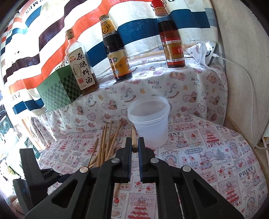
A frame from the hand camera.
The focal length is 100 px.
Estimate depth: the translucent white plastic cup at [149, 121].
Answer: The translucent white plastic cup at [149, 121] sits about 19.9cm away.
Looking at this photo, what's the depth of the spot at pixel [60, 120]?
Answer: Close to 39.4cm.
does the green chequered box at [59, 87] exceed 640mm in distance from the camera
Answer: no
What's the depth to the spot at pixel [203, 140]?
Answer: 21.5cm, roughly.
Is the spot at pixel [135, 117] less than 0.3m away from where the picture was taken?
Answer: yes
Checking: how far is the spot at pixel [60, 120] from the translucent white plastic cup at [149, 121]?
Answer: I'd say 42.5cm.
